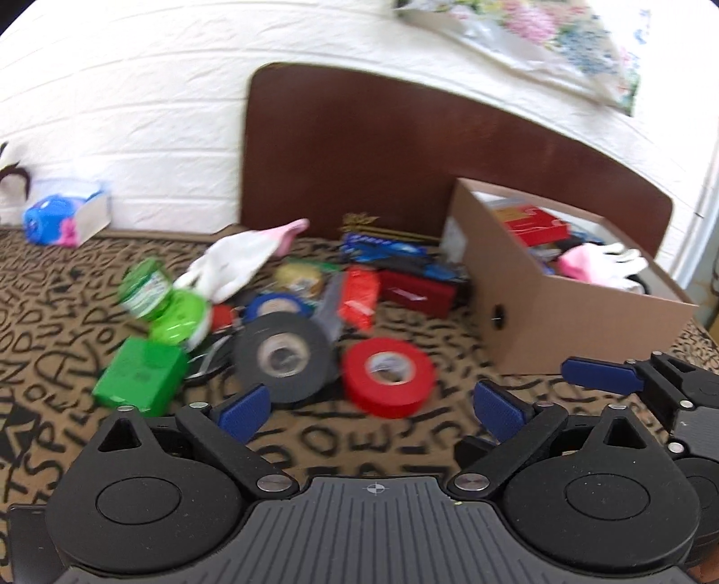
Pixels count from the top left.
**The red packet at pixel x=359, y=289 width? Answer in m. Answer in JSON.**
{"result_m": 0.038}

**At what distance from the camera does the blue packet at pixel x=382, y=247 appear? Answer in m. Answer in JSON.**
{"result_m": 0.408}

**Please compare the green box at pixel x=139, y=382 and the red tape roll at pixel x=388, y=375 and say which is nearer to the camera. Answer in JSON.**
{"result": "green box"}

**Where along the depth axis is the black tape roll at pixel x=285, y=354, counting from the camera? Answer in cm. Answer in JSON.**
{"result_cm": 25.4}

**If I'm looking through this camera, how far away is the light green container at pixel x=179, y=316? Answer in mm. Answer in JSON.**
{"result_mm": 236}

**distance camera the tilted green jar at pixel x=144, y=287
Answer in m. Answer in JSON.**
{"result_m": 0.206}

